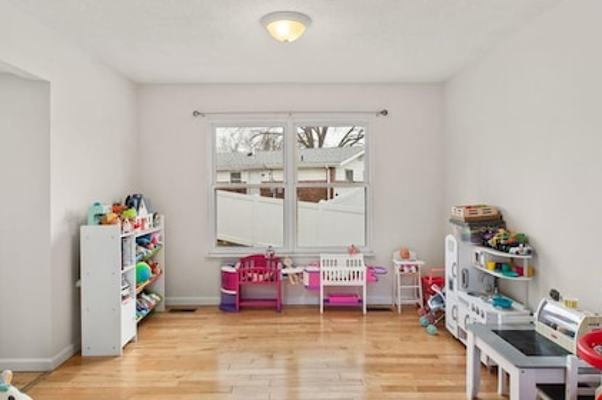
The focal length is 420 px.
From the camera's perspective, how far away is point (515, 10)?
9.20ft

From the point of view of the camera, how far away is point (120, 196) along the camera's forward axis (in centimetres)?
428

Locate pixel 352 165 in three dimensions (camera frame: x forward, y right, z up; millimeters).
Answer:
(4879, 600, 413)

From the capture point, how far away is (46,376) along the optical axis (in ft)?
9.99

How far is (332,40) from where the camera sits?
3.36 metres

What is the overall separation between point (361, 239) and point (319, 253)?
1.70 ft

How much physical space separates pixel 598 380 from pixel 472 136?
2481 millimetres

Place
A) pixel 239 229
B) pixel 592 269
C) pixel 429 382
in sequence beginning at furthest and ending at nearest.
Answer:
1. pixel 239 229
2. pixel 429 382
3. pixel 592 269

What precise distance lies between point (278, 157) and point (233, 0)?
93.8 inches

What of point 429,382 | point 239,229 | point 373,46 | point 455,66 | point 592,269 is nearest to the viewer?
point 592,269

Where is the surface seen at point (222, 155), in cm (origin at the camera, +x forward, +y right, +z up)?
(486, -92, 53)

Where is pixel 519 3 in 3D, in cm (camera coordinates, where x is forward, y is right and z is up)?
(269, 141, 127)

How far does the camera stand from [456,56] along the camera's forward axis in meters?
3.82

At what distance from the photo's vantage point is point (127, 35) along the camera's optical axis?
10.5ft

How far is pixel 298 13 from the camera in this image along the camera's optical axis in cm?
278

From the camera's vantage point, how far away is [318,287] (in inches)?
185

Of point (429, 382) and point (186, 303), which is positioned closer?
point (429, 382)

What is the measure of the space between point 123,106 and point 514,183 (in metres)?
3.79

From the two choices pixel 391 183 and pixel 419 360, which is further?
pixel 391 183

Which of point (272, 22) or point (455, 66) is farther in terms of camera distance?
point (455, 66)

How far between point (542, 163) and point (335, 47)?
184cm

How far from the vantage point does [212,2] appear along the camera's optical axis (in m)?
2.62

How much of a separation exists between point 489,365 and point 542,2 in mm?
2554
